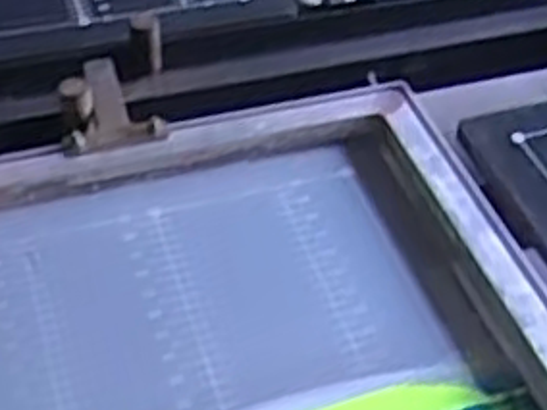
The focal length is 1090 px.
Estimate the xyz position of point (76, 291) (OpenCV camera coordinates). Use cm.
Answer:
(-13.8, 6.0, 77.5)

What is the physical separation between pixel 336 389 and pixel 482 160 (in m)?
0.267

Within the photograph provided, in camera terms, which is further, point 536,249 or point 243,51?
point 243,51

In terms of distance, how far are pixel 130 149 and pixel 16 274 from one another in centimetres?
13.2

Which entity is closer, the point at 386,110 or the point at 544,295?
the point at 544,295

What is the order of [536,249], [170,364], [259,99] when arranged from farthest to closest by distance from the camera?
1. [259,99]
2. [536,249]
3. [170,364]

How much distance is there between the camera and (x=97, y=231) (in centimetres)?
81.8

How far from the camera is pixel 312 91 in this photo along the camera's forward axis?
3.112 ft

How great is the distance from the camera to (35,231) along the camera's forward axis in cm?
81.2

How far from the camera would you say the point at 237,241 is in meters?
0.815

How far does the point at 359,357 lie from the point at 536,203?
21.3cm

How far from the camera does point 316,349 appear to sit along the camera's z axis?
0.744 meters

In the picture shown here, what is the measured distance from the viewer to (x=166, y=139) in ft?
2.804

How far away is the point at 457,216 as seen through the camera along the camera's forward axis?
808mm

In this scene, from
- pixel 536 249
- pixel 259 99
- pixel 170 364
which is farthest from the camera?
pixel 259 99

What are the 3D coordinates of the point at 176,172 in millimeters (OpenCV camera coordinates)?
(-76, -26, 858)

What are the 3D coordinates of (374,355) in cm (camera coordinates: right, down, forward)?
(6.8, 10.1, 73.8)

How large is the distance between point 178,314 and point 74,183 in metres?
0.147

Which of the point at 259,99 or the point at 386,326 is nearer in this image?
the point at 386,326

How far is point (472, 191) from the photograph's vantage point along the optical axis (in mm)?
823

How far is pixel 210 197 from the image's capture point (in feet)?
2.776

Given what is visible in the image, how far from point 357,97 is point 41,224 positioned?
275 millimetres

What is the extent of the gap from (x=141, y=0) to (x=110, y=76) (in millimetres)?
184
